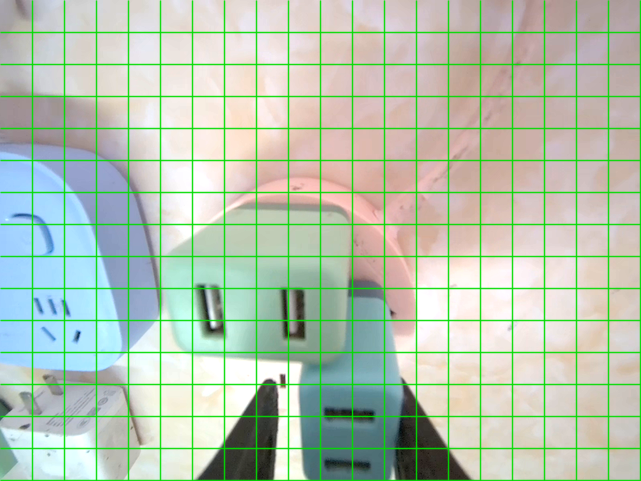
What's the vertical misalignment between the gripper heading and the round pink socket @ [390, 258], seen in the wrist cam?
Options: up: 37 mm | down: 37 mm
up: 37 mm
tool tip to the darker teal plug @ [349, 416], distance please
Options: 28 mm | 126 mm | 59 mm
28 mm
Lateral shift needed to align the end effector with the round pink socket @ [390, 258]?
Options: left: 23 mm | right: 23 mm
right: 23 mm
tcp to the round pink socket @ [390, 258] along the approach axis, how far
26 mm
